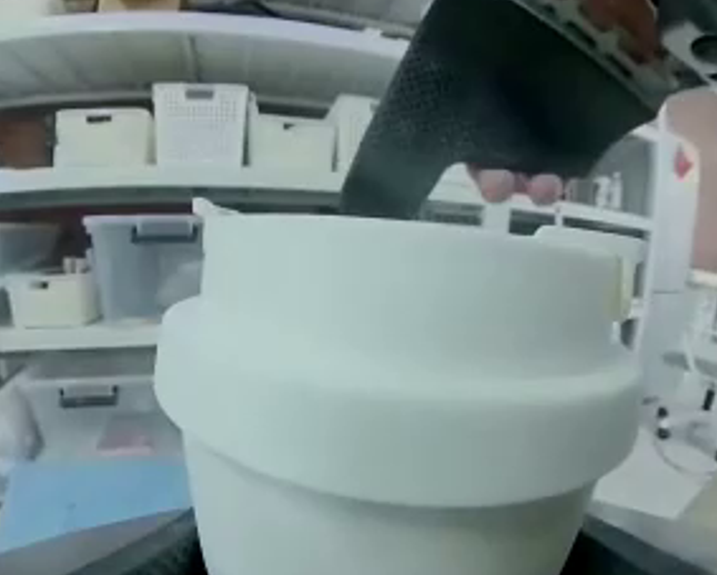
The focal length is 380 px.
- For this image, determine the depth of the white bottle at (386,566). [m]
- about 0.065 meters
- Going by depth from the camera, is the wide white lid at (399,348) the nearer one relative to the spot at (176,18)?
- yes
- What distance separates the spot at (259,196) from the camera? [m]
- about 1.255 meters
- Range to the spot at (130,360)? [m]
- about 1.050 meters
